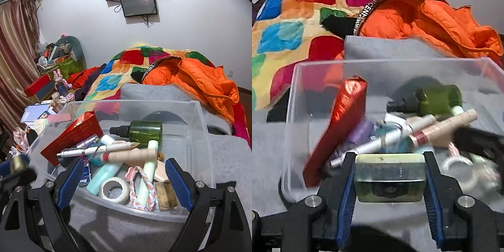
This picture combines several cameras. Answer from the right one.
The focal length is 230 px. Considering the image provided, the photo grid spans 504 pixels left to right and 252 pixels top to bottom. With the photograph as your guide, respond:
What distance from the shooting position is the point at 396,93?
11.19 inches

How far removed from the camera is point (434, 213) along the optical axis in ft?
0.262

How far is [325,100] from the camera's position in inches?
10.52

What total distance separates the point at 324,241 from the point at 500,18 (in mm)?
2467

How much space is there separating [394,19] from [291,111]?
40.0 cm

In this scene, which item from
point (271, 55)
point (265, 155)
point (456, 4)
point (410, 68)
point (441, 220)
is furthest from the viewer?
point (456, 4)

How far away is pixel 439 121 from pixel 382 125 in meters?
0.073

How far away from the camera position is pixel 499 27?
1.955 meters

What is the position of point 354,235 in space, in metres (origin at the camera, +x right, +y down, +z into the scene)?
(-0.021, 0.095, 0.178)

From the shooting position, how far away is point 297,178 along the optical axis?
0.497ft

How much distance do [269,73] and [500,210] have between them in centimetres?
49.1

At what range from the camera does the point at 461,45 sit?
43.9 centimetres

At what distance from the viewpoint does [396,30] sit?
1.538 ft

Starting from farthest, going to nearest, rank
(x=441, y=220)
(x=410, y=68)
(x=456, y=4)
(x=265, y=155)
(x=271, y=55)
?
(x=456, y=4), (x=271, y=55), (x=410, y=68), (x=265, y=155), (x=441, y=220)

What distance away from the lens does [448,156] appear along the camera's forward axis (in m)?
0.245

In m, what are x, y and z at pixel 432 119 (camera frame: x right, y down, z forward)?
(0.062, -0.007, 0.252)

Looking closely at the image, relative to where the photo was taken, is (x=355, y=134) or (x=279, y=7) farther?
(x=279, y=7)

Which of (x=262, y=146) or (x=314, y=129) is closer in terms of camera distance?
(x=262, y=146)

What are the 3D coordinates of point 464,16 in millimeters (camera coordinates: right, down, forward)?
(274, -344, 616)

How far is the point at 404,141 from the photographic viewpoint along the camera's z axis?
0.228 metres

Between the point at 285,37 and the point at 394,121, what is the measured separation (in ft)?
1.510

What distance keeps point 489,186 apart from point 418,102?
0.128m

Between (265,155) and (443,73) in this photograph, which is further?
(443,73)
